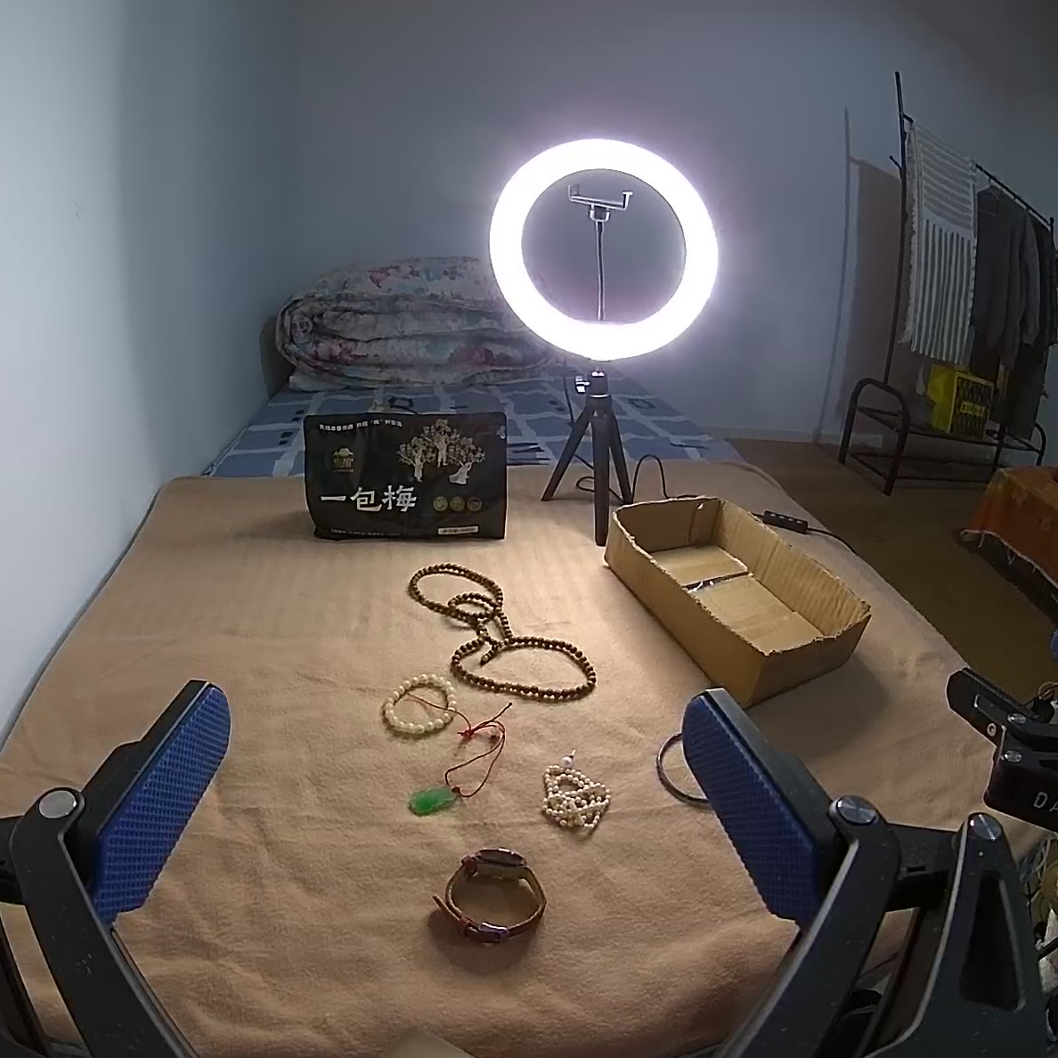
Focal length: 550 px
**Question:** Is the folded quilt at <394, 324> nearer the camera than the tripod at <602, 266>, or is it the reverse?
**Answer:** The tripod.

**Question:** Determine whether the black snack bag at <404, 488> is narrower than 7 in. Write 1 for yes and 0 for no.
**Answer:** 1

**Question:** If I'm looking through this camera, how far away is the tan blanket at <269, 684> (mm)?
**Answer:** About 433 mm.

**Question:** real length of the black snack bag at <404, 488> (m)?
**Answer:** About 0.238 m.

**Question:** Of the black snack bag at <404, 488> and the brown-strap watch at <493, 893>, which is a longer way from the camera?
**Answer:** The black snack bag.

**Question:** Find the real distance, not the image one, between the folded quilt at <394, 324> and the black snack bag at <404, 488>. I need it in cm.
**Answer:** About 81.9 cm.

